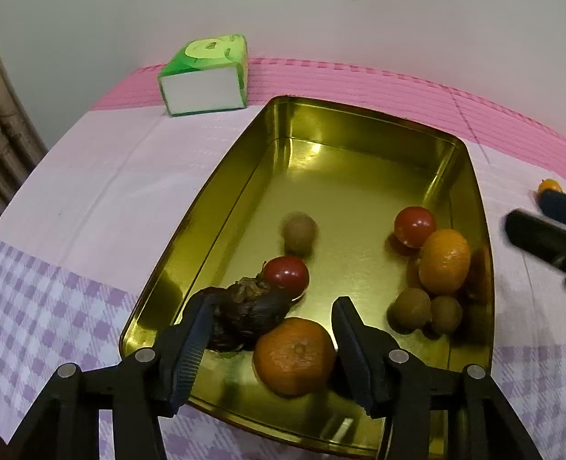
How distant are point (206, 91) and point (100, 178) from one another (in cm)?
15.2

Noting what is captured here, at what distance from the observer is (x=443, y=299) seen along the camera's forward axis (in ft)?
0.487

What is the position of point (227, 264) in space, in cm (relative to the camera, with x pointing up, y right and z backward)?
(-2.3, -3.7, -18.3)

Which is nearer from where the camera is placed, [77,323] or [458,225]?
[77,323]

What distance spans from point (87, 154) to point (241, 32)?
0.990 feet

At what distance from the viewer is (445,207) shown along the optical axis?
211 mm

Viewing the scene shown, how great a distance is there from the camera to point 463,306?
14.6cm

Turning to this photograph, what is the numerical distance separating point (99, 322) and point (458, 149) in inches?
12.31

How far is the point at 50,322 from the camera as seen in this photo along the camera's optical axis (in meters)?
0.151

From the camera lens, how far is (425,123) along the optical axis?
11.46 inches

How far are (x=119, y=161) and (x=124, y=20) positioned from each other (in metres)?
0.352

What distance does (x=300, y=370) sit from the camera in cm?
11.8

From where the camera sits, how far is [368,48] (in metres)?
0.351

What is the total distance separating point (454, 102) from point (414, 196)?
24.7cm

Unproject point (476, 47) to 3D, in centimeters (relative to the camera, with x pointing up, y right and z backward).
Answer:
(28.6, 31.2, -28.6)

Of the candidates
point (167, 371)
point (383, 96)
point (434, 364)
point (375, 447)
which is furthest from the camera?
point (383, 96)

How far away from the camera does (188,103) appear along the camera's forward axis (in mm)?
288

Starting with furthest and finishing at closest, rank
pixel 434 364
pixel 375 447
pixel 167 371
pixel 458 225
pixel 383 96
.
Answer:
pixel 383 96 > pixel 458 225 > pixel 434 364 > pixel 375 447 > pixel 167 371

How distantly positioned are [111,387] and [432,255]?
6.67 inches

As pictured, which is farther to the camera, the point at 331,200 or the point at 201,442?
the point at 331,200

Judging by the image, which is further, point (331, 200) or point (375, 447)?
point (331, 200)

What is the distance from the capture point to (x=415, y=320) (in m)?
0.144

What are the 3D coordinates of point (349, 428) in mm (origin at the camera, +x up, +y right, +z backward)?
(-110, 38, -122)
